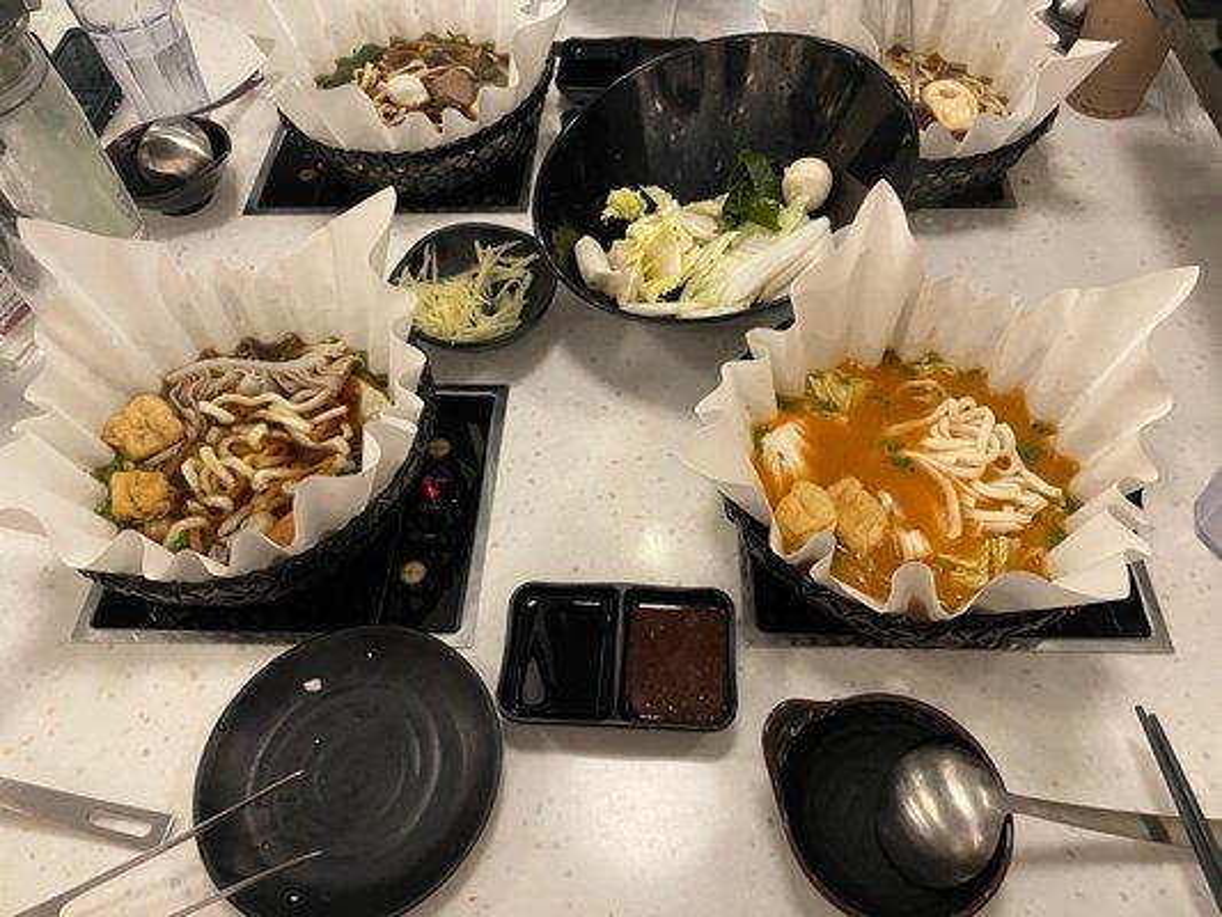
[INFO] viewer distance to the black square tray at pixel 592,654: 68.9 centimetres.
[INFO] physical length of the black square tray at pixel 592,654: 13.2 centimetres.
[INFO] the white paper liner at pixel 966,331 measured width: 24.1 centimetres.
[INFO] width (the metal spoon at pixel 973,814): 5.8 centimetres.
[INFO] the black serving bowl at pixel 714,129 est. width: 27.3 centimetres.
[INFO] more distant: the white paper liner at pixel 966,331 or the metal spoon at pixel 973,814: The white paper liner.
